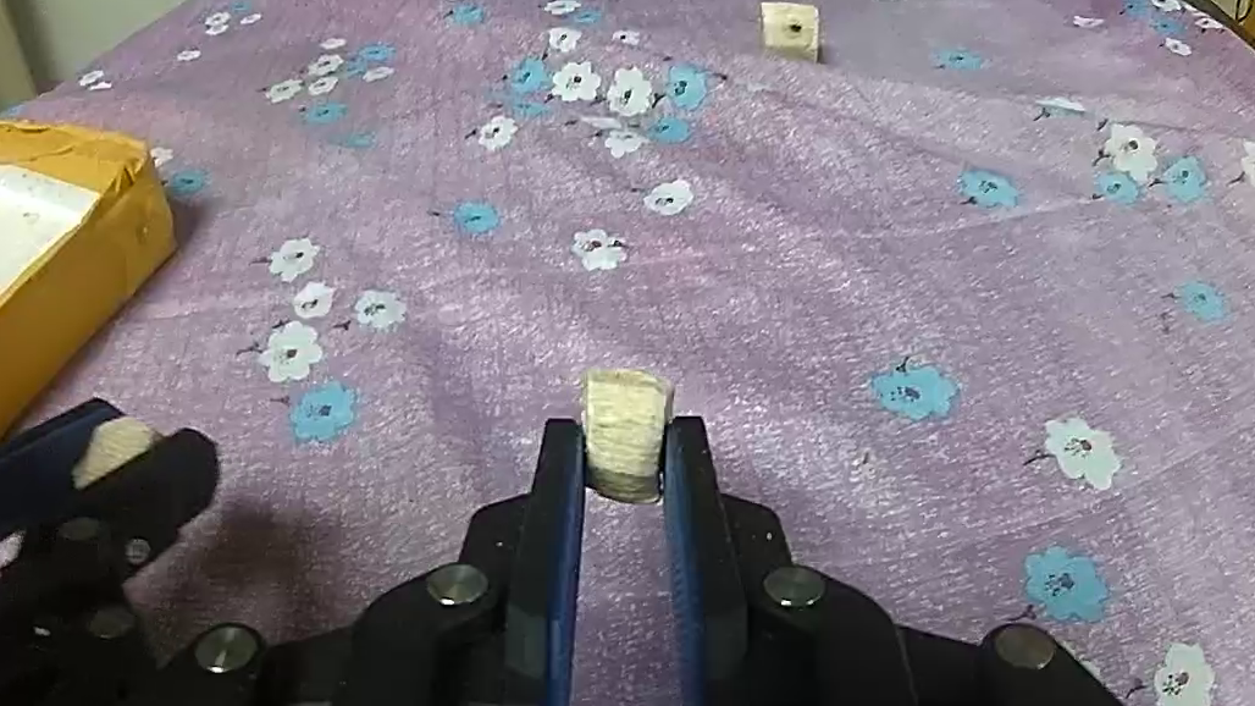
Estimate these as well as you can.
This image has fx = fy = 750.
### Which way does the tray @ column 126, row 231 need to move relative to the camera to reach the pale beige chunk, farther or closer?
closer

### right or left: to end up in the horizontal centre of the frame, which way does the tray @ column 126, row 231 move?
right

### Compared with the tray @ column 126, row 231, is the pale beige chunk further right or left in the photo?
right

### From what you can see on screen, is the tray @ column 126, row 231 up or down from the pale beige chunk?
up

